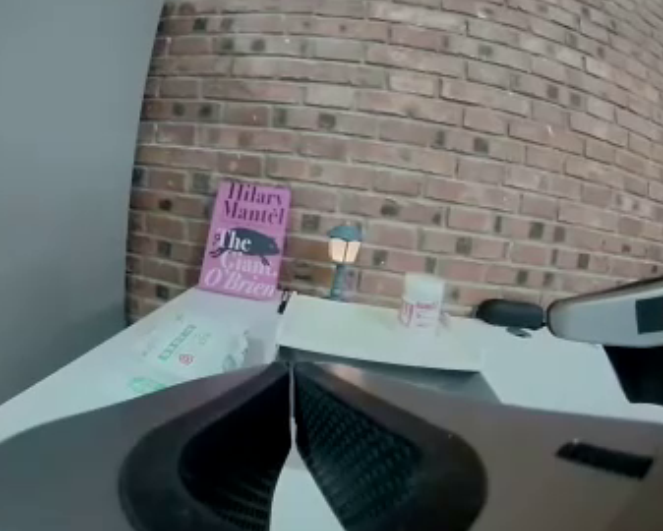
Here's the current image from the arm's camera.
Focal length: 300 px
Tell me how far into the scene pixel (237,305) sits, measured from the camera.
22.0 inches

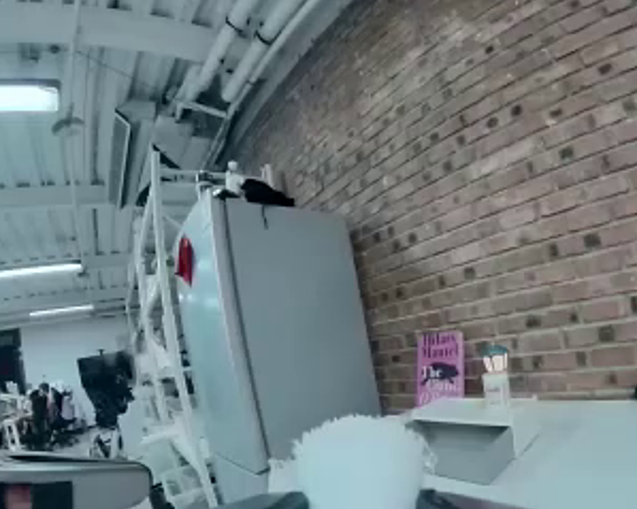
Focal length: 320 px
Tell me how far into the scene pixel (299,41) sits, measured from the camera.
71.3 inches

